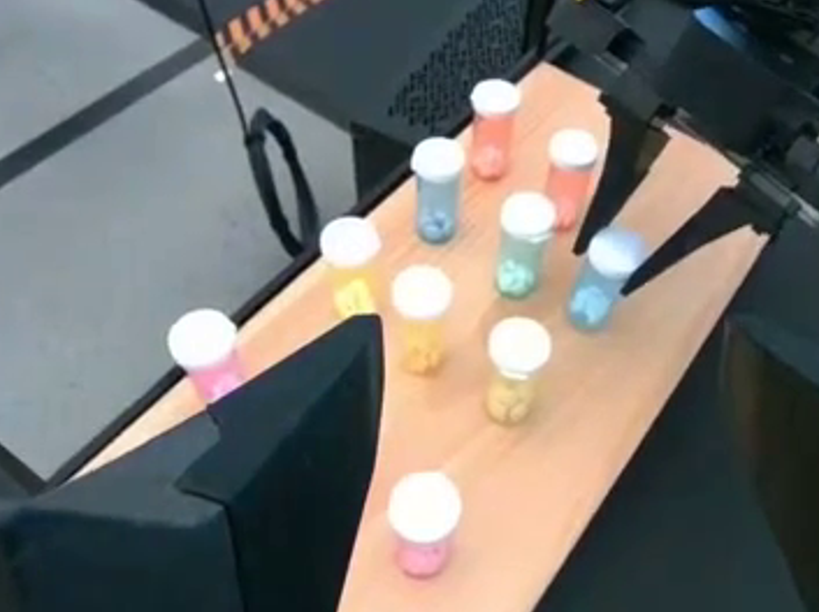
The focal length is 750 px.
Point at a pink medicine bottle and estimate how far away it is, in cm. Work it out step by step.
Pixel: (200, 334)
Endpoints: (182, 368), (236, 336)
Size in the image = √((236 − 182)² + (368 − 336)²) = 63 px
Actual size ≈ 2.5 cm
Depth = focal length × actual size ÷ size in the image = 750 × 2.5 ÷ 63 = 29.8 cm
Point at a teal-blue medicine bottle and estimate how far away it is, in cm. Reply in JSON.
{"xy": [618, 249], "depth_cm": 36.2}
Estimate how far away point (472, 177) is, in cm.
46.5
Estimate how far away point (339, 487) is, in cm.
8.4
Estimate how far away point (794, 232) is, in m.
0.522
